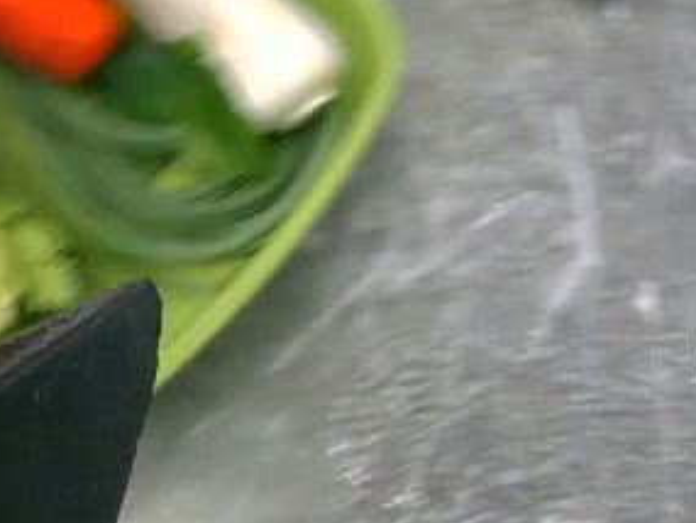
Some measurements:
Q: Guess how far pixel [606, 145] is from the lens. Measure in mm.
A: About 533 millimeters
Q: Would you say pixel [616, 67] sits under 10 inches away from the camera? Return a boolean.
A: False
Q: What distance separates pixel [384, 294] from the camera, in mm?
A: About 475 millimeters
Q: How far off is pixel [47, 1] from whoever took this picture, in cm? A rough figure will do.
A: About 42 centimeters
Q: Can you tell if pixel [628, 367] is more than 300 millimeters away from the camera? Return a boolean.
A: True
